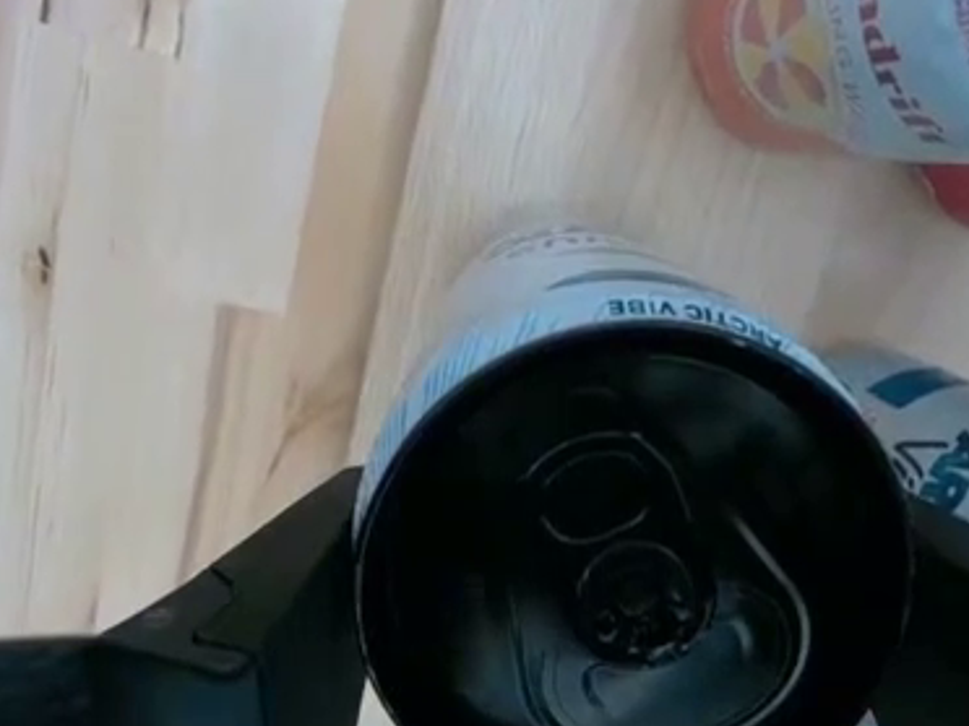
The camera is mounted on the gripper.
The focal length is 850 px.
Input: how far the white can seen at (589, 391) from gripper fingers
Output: The fingertips are 3.0 centimeters from the white can seen at (589, 391).
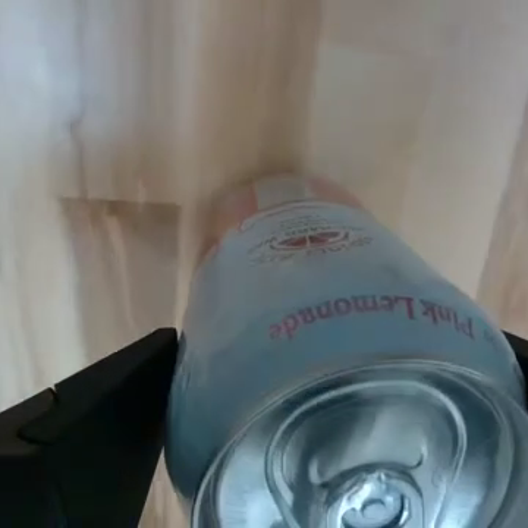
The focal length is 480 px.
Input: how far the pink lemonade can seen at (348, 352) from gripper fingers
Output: The fingertips are 4.1 centimeters from the pink lemonade can seen at (348, 352).
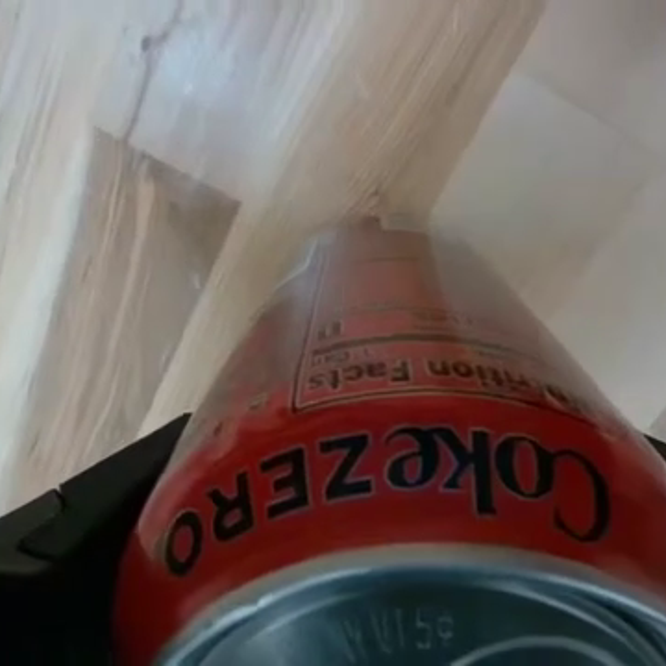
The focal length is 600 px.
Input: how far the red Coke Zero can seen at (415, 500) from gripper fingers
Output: The fingertips are 5.6 centimeters from the red Coke Zero can seen at (415, 500).
